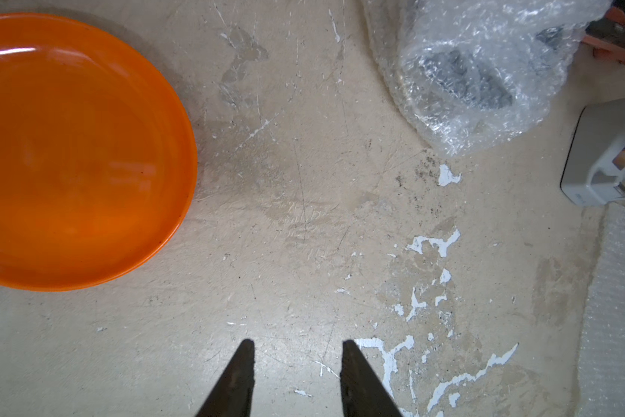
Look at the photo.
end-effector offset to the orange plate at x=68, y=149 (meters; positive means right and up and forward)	(-0.14, +0.05, +0.09)
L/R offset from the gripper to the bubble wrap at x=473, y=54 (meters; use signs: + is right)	+0.13
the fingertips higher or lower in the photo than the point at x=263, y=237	lower
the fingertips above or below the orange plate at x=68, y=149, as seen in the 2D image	below
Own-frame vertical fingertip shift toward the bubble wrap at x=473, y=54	up
